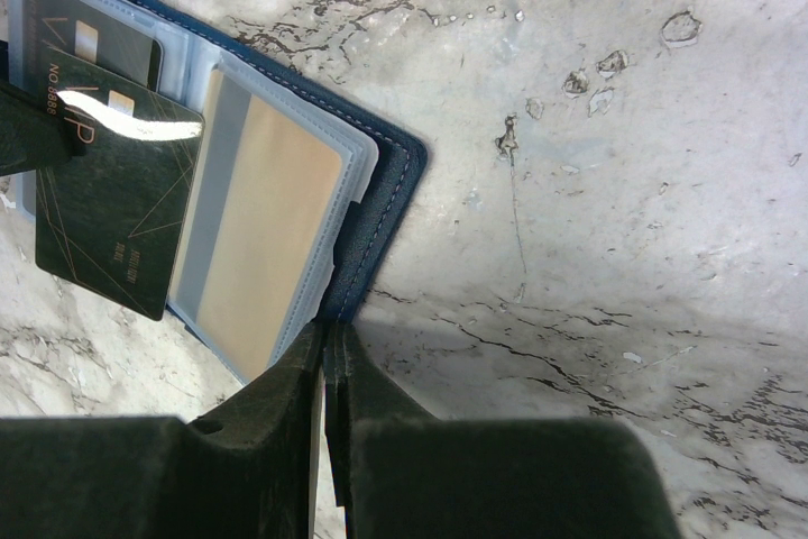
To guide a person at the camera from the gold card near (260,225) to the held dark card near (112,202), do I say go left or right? Left
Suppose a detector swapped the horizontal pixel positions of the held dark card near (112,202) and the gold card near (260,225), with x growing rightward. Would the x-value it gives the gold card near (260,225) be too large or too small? Too small
